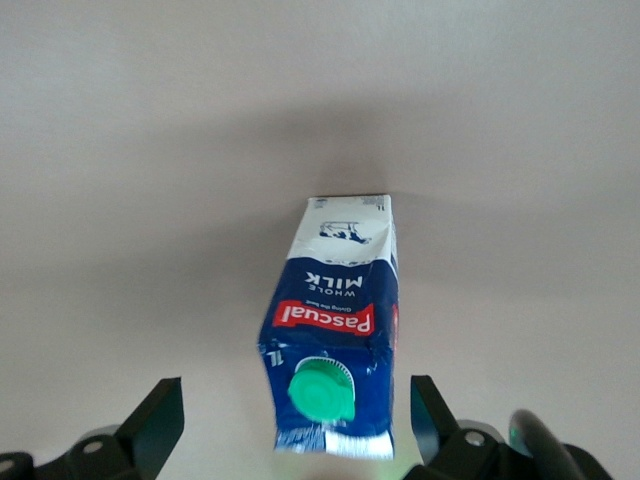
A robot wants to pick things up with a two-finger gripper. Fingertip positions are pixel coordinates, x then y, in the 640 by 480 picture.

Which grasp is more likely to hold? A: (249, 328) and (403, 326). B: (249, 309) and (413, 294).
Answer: A

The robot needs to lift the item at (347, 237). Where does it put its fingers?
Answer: [[255, 362], [412, 367]]

